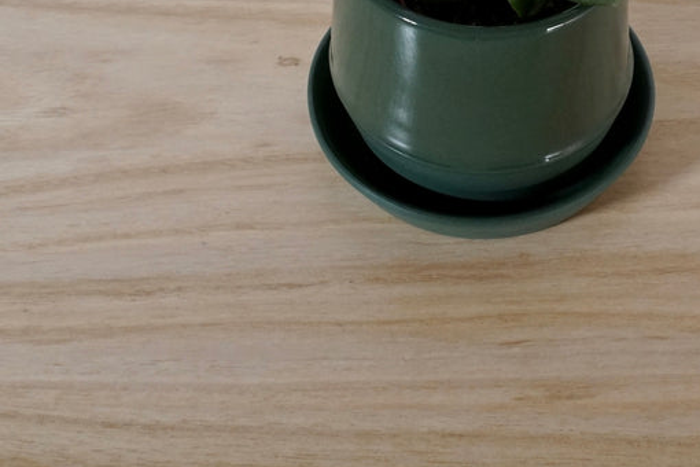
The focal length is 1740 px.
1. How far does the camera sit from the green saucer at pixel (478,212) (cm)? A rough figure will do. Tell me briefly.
In this image, the depth of the green saucer at pixel (478,212) is roughly 71 cm.
